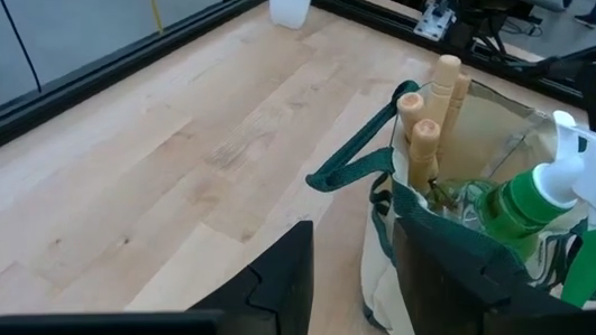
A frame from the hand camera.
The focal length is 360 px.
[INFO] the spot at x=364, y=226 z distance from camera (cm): 36.0
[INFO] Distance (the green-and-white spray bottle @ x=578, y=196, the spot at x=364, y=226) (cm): 20.1
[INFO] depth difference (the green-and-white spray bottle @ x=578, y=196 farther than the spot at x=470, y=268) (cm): 11.0
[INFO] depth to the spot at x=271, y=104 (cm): 47.6
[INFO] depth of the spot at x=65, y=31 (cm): 214.6
